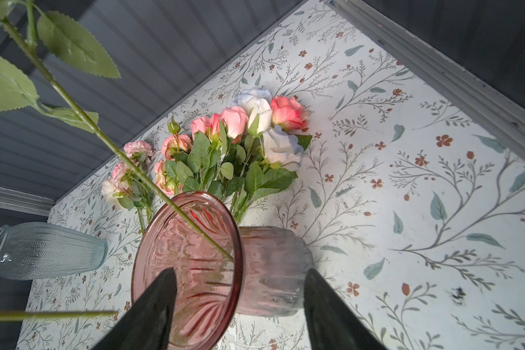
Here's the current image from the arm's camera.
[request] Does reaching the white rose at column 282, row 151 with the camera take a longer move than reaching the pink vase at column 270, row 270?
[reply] Yes.
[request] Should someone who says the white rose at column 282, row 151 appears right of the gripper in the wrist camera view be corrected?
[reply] No.
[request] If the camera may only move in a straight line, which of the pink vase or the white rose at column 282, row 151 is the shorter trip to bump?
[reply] The pink vase.
